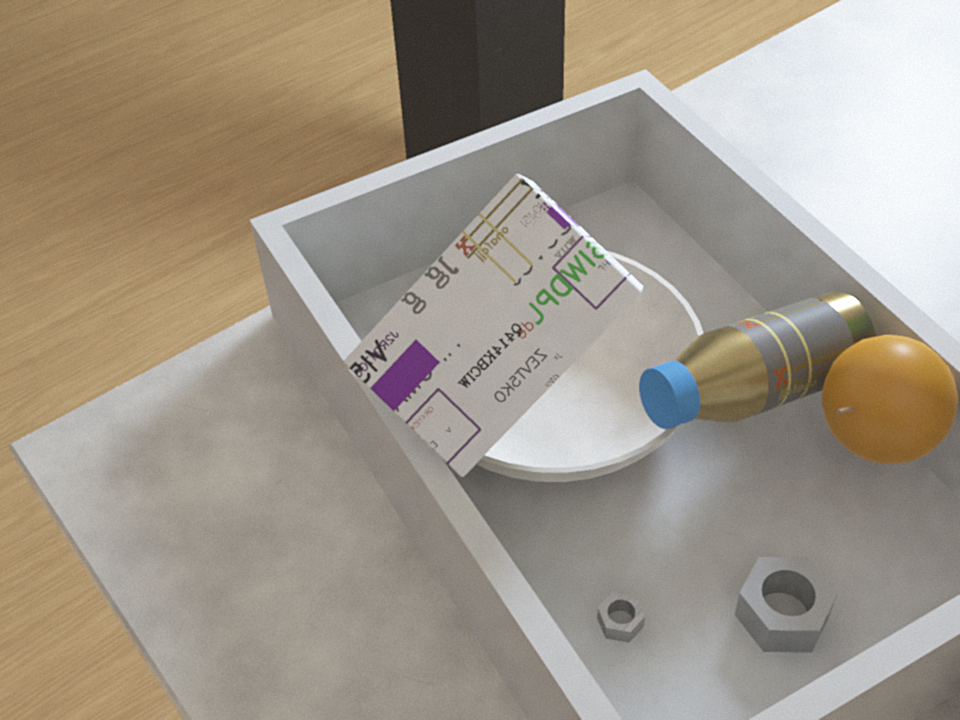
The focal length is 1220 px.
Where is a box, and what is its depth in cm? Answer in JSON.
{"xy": [493, 324], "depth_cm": 53.5}
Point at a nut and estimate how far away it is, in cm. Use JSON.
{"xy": [794, 584], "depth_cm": 57.3}
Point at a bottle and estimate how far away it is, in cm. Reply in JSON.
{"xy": [755, 362], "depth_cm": 57.2}
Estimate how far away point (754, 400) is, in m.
0.575
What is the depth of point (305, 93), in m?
2.232
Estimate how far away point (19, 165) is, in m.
2.123
